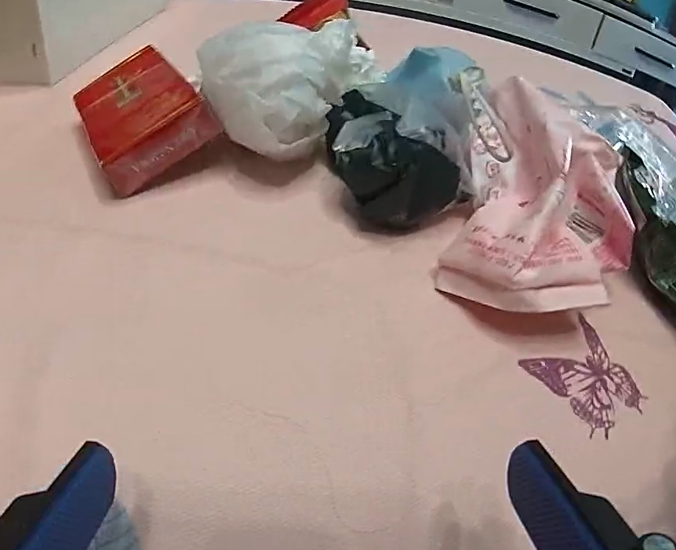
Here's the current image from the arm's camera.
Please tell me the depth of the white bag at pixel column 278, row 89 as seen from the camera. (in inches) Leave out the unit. 7.8
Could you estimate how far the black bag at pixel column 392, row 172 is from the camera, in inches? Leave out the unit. 7.6
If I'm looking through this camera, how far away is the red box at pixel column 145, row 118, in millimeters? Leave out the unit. 204
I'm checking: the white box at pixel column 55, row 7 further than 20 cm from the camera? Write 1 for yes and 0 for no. 1
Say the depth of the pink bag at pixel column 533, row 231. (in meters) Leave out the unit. 0.174
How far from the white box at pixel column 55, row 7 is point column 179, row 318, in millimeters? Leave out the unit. 258
